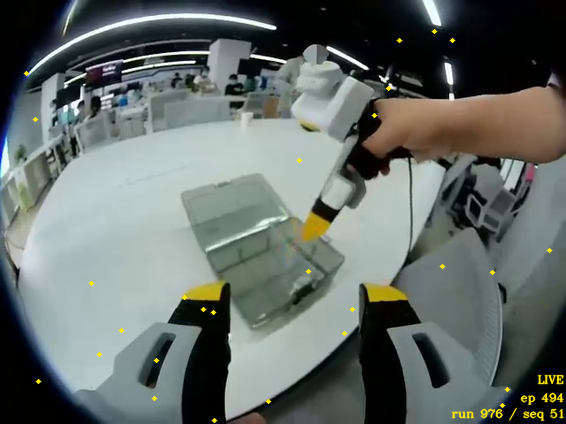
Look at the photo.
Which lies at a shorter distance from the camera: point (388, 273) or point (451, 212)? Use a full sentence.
Of point (388, 273) and point (451, 212), the shallower in depth is point (388, 273).
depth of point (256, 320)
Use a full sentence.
The camera is separated from point (256, 320) by 20.6 cm.
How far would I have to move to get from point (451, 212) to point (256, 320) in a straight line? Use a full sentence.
Measured point to point, point (451, 212) and point (256, 320) are 328.2 cm apart.
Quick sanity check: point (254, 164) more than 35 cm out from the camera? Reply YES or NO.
YES
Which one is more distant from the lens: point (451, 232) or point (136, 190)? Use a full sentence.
In terms of distance to the camera, between point (451, 232) and point (136, 190) the larger belongs to point (451, 232).
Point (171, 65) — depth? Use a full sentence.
Relative to the camera, point (171, 65) sits at a depth of 283.7 cm.
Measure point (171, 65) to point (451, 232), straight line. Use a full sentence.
The vector from point (171, 65) to point (451, 232) has a length of 627.7 cm.
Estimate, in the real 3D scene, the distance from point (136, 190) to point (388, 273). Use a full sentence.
The estimated distance from point (388, 273) to point (136, 190) is 62.2 cm.
